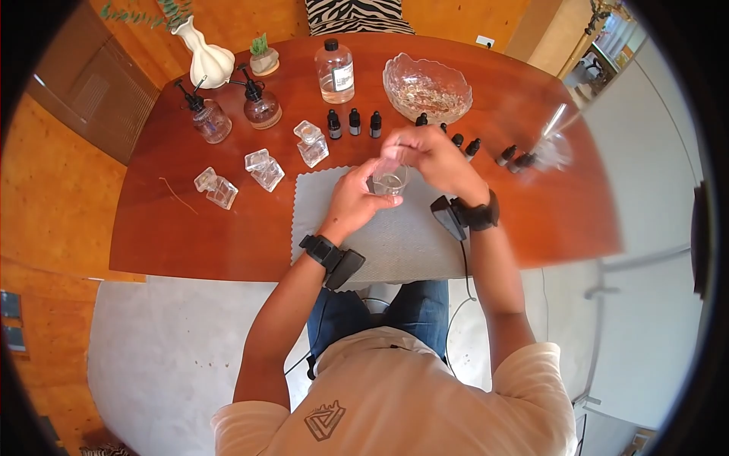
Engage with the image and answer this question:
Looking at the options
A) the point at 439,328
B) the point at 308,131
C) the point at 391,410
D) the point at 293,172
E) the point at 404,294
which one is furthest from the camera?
the point at 404,294

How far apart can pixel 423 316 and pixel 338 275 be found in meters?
0.35

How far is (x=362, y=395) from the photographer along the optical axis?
249 millimetres

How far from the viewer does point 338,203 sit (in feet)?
1.17

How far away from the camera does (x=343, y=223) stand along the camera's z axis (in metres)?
0.34

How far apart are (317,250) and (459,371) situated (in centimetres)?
116.8

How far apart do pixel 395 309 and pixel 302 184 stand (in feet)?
1.43

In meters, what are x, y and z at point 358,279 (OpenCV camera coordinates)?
(0.011, 0.066, 0.394)

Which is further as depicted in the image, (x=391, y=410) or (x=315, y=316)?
(x=315, y=316)

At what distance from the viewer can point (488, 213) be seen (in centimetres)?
25.3

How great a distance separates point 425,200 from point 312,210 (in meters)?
0.20

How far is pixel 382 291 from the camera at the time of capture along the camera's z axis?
46.38 inches

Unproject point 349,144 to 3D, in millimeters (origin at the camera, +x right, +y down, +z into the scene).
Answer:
(-6, -190, 441)

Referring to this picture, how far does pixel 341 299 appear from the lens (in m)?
0.61

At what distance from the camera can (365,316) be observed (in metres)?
0.63

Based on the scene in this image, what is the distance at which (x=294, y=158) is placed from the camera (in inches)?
17.44

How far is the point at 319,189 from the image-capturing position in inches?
16.52

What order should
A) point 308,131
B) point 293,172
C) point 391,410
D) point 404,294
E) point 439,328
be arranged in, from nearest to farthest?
point 391,410, point 308,131, point 293,172, point 439,328, point 404,294

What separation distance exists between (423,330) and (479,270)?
30.1 cm

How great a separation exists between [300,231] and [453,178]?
26.7 cm

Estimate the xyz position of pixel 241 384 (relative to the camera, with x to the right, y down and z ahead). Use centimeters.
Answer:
(-16.8, 21.9, 27.7)

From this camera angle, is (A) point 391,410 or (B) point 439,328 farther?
(B) point 439,328
